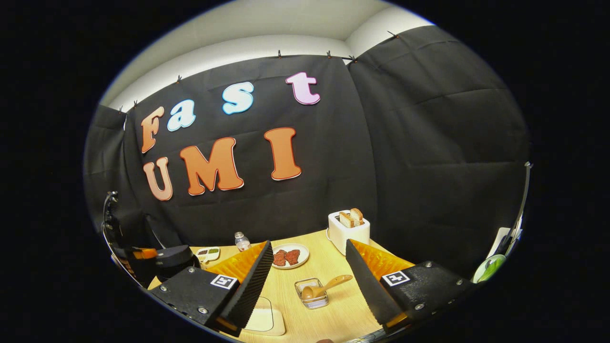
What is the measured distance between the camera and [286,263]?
53.8 centimetres

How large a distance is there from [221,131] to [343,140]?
0.702 m

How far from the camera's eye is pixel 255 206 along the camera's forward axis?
793mm

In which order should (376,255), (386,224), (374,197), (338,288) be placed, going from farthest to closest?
1. (374,197)
2. (386,224)
3. (338,288)
4. (376,255)

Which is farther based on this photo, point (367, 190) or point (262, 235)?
point (367, 190)

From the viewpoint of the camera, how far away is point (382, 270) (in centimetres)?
7.7

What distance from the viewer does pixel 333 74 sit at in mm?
844

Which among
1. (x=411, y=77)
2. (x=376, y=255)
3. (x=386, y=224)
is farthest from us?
(x=386, y=224)

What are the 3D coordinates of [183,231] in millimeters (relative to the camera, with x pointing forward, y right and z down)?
(689, -804, 420)

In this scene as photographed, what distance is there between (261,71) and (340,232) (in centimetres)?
108.8

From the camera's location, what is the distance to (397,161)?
2.450 feet

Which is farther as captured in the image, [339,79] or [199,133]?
[339,79]

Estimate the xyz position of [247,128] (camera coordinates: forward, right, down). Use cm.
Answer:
(74.4, -32.0, -28.3)

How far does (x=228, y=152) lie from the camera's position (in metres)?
0.727

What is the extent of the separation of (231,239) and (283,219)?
363 mm

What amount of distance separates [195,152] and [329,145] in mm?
774

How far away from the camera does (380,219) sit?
889mm

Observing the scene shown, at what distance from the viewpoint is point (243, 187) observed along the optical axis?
769 millimetres

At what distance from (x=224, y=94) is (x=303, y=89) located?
0.484 metres

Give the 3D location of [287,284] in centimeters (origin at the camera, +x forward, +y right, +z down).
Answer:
(40.6, -6.7, 44.4)

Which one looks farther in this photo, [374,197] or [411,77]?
[374,197]

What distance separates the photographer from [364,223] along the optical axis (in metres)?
0.512

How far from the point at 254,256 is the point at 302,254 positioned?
58.4 cm
